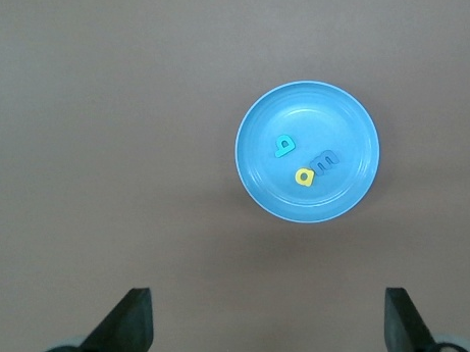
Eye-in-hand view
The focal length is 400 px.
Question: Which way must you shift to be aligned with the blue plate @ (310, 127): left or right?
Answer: right

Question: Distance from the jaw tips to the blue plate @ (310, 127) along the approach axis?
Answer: about 0.400 m

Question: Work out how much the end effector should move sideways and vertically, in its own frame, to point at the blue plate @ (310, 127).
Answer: 0.032 m to the right; 0.056 m up

